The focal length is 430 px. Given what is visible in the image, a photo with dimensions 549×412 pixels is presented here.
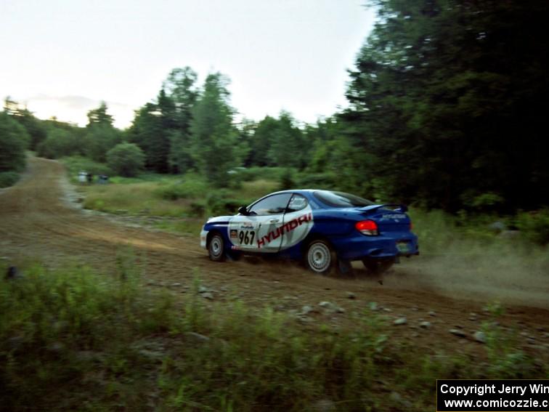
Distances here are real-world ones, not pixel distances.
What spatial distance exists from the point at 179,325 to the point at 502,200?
31.9 feet

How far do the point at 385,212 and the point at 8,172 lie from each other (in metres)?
42.7

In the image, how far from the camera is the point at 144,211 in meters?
21.3

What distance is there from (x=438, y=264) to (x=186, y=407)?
6.86 metres

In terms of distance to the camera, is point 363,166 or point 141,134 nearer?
point 363,166

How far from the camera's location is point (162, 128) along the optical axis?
73.6m

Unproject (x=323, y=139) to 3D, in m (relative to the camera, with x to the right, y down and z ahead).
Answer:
(4.11, -5.60, 36.23)

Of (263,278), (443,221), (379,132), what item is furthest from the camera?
(379,132)

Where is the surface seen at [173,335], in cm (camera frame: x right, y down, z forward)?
(-104, 133, 438)

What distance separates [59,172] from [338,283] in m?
58.1

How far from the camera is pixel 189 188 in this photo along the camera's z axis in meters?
27.2

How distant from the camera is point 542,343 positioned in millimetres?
4209

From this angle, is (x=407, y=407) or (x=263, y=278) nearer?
(x=407, y=407)

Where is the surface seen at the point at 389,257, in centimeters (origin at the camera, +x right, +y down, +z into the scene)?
(181, 81, 682)

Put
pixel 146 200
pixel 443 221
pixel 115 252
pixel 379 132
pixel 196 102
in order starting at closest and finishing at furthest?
pixel 115 252, pixel 443 221, pixel 379 132, pixel 146 200, pixel 196 102

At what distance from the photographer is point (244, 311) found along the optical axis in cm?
466

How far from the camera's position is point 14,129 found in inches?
1579

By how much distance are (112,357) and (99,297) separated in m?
1.31

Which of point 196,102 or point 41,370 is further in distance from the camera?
point 196,102

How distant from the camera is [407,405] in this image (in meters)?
3.18

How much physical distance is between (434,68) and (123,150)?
5446cm

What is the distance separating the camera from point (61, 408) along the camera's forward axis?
3203 mm

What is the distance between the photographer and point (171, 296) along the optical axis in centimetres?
506
